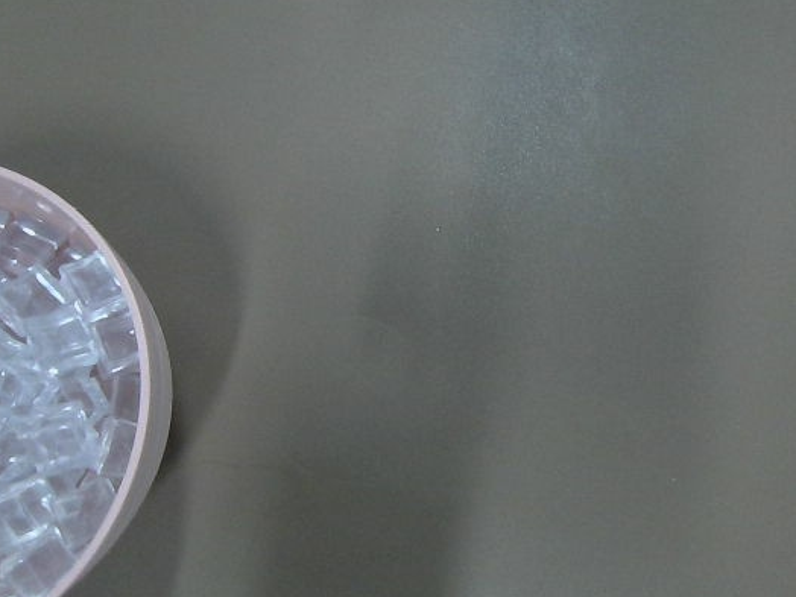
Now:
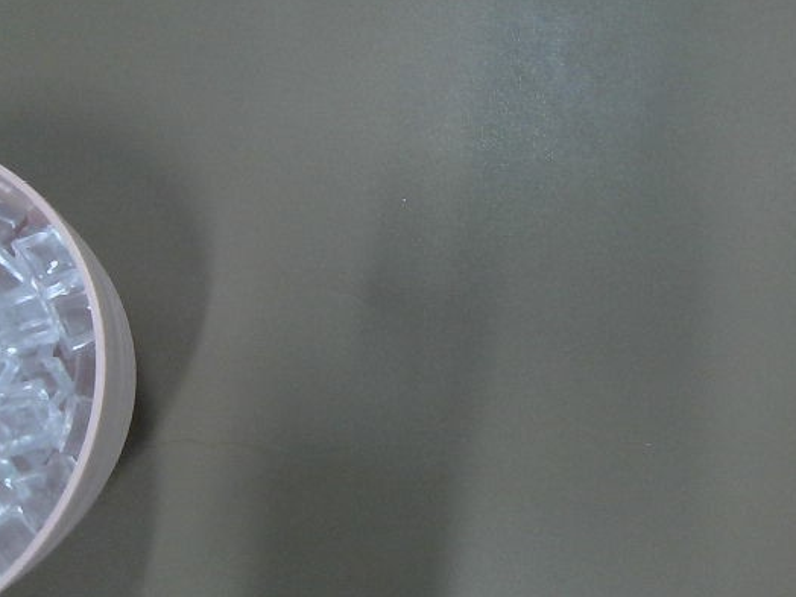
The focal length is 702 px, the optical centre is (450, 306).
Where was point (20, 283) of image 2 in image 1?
[61, 305]
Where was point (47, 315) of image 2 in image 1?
[89, 337]
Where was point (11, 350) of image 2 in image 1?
[52, 371]
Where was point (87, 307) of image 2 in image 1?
[130, 331]
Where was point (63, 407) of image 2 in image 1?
[99, 428]
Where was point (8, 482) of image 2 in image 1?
[45, 502]
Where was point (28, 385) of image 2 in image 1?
[67, 406]
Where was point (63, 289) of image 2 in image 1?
[105, 313]
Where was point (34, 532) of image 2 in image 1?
[71, 553]
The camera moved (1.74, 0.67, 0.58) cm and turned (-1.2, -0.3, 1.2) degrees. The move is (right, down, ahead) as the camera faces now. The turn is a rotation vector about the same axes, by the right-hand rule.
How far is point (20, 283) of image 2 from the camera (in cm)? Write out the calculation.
Match in image 1: (61, 305)
Lens distortion: small
Corrected for the turn = (61, 305) rotated by (1.2, 0.3, -1.2) degrees = (66, 298)
Parallax in x = 66 - 20 = 46 px
Pixels from centre = 66 - 450 = -384 px
Depth = (focal length · move right - pixels from centre · move ahead) / parallax = (702 · 1.74 - (-384) · 0.58) / 46 = (1221.48 - (-222.72)) / 46 = 1444.2 / 46 = 31.4 cm
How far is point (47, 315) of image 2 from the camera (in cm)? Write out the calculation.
Match in image 1: (89, 337)
Lens distortion: small
Corrected for the turn = (89, 337) rotated by (1.2, 0.3, -1.2) degrees = (94, 330)
Parallax in x = 94 - 47 = 47 px
Pixels from centre = 94 - 450 = -356 px
Depth = (focal length · move right - pixels from centre · move ahead) / parallax = (702 · 1.74 - (-356) · 0.58) / 47 = (1221.48 - (-206.48)) / 47 = 1427.96 / 47 = 30.4 cm
